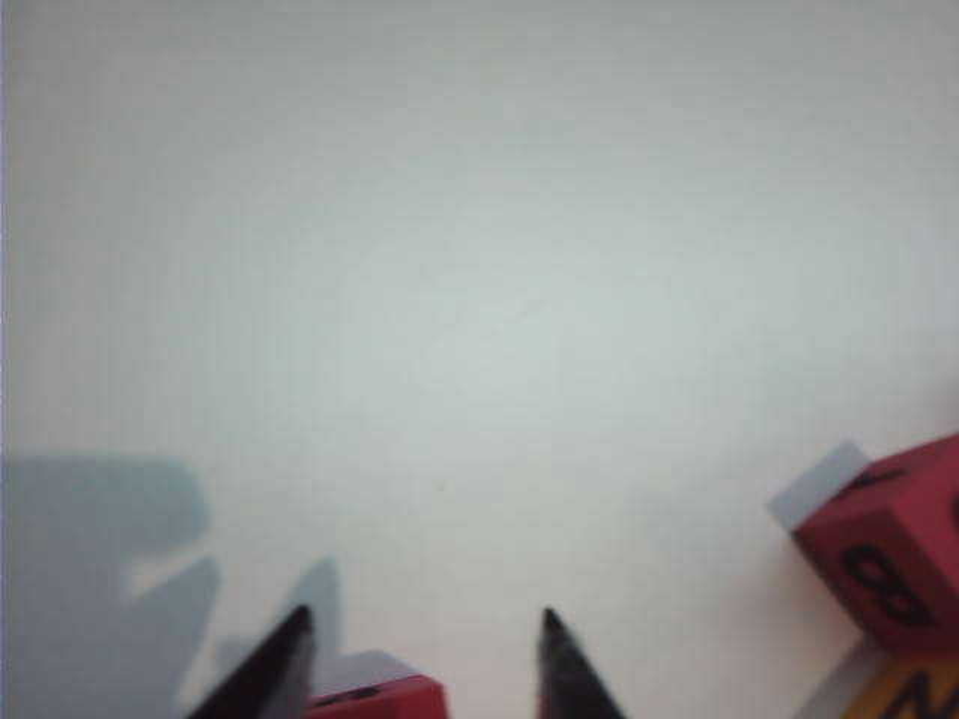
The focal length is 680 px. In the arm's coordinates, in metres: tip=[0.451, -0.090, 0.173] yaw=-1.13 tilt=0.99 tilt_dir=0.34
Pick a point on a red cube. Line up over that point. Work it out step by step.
Red cube: at (880, 542)
Going straight down, the gripper lands at: (391, 674)
Error right in the image ≈ 0.152 m
Error up in the image ≈ 0.042 m
Image right, in the arm's axes = (cos(yaw), sin(yaw)) = (cos(-1.13), sin(-1.13)) = (0.427, -0.904)
Image up, in the arm's axes = (-sin(yaw), cos(yaw)) = (0.904, 0.427)
Move = error right × image right + error up × image up = 0.152 × (0.427, -0.904) + 0.042 × (0.904, 0.427) = (0.103, -0.119) m
Target = tip + move = (0.451, -0.090) + (0.103, -0.119) = (0.554, -0.209) m
Distance to move = √(0.103² + (-0.119)²) = 0.157 m
Already lined up (within 0.02 m)? 0.157 ≥ 0.02, so no
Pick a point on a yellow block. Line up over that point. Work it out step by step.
Yellow block: at (917, 688)
Going straight down, the gripper lands at: (391, 674)
Error right in the image ≈ 0.165 m
Error up in the image ≈ 0.001 m
Image right, in the arm's axes = (cos(yaw), sin(yaw)) = (cos(-1.13), sin(-1.13)) = (0.427, -0.904)
Image up, in the arm's axes = (-sin(yaw), cos(yaw)) = (0.904, 0.427)
Move = error right × image right + error up × image up = 0.165 × (0.427, -0.904) + 0.001 × (0.904, 0.427) = (0.071, -0.149) m
Target = tip + move = (0.451, -0.090) + (0.071, -0.149) = (0.522, -0.239) m
Distance to move = √(0.071² + (-0.149)²) = 0.165 m
Already lined up (within 0.02 m)? 0.165 ≥ 0.02, so no
